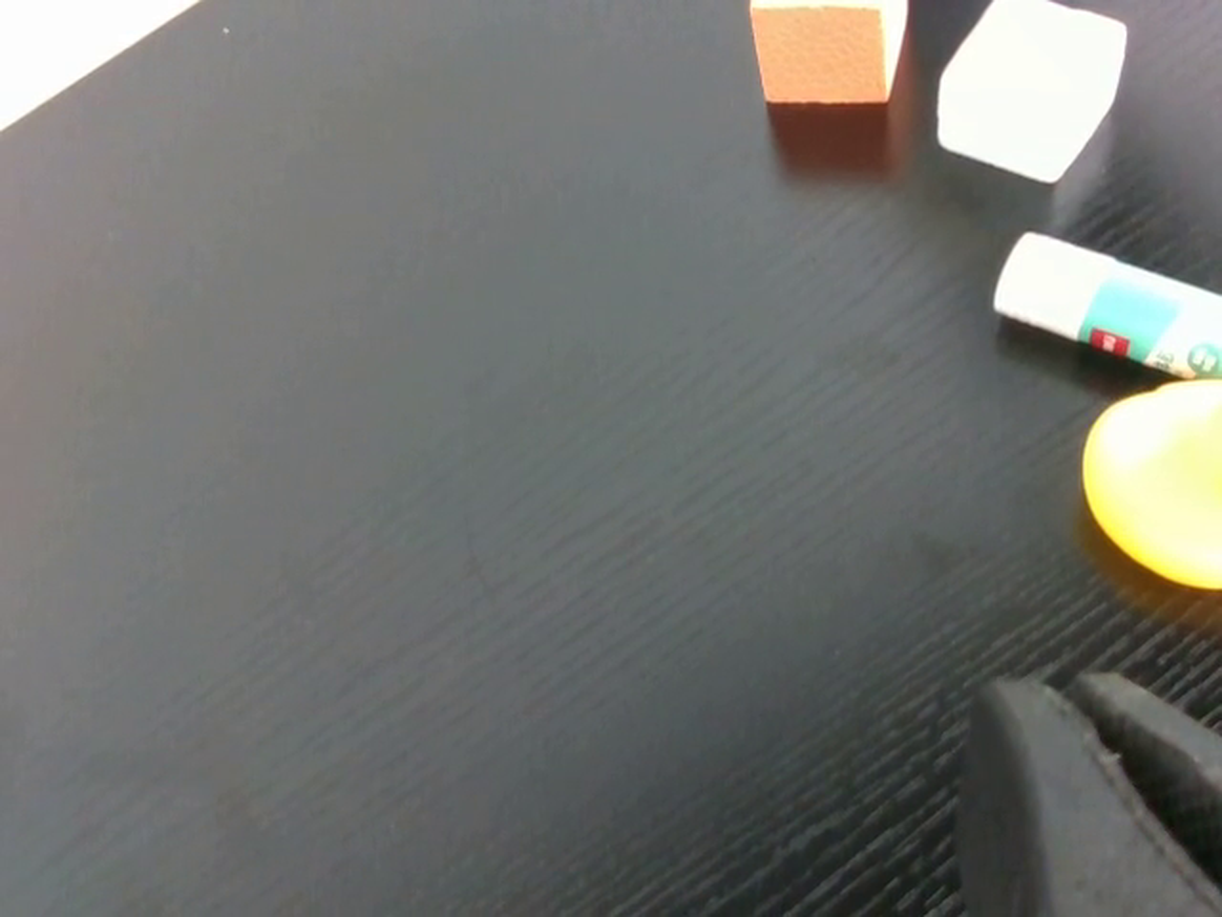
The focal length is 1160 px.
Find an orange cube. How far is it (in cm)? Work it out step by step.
Location: (829, 52)
Endpoints: (757, 51), (900, 51)
Span in the image = 900 − 757 = 143 px
Physical span ≈ 4.2 cm
Distance = focal length × physical span ÷ span in the image = 1160 × 4.2 ÷ 143 = 34.1 cm
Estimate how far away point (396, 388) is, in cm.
34.4
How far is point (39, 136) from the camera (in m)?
0.461
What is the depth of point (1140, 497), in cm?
24.5
